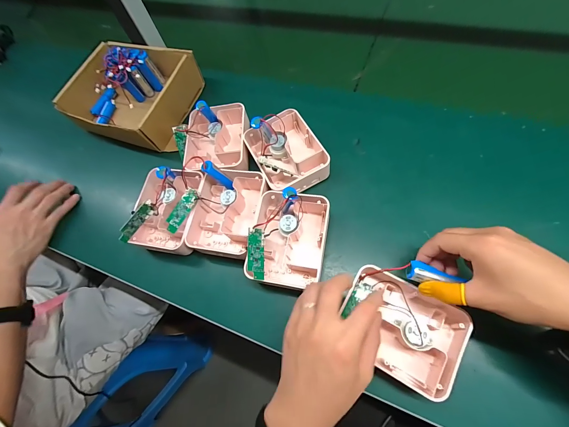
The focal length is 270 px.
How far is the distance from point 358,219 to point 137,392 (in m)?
0.973

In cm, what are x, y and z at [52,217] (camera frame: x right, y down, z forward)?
(-38.7, 0.7, 45.2)

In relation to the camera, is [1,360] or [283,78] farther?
[283,78]

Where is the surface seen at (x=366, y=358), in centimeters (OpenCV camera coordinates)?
(7.8, 13.9, 26.0)

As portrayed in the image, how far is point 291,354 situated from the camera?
0.874 feet

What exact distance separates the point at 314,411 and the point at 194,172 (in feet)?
1.143

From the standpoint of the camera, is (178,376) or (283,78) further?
(178,376)

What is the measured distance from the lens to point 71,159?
2.584ft

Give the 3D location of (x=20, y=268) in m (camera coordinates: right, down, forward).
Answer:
(-0.404, 0.084, 0.416)

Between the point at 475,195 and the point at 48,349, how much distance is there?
0.778 m

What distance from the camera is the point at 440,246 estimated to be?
0.918ft

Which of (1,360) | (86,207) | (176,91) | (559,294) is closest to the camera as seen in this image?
(559,294)

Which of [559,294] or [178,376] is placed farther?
[178,376]

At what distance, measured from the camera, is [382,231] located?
393mm

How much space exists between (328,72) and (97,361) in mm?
723

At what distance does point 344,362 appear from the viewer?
241mm

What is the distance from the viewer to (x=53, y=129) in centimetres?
76.1

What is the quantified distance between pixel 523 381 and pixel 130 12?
77.9 centimetres

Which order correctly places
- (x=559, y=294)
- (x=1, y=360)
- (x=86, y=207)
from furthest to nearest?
(x=86, y=207)
(x=1, y=360)
(x=559, y=294)

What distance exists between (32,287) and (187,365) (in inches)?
20.21

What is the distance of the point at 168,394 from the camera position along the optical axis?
85.9cm

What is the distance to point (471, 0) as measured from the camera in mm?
554

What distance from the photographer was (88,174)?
831 mm
